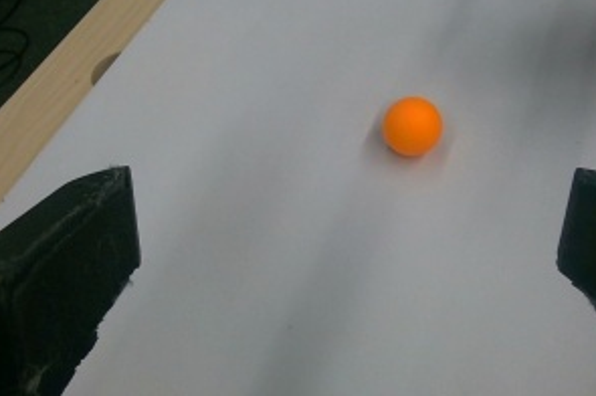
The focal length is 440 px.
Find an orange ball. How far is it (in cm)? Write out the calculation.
Location: (411, 120)
Edge pixels: (390, 148), (433, 105)
Apparent size = sqrt((433 - 390)**2 + (148 - 105)**2) = 61 px
Actual size ~ 3.9 cm
Distance from the camera = focal length * actual size / apparent size = 440 * 3.9 / 61 = 28.1 cm
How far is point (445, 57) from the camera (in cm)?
35.2
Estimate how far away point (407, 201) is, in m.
0.294
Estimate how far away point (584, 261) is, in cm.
7.8
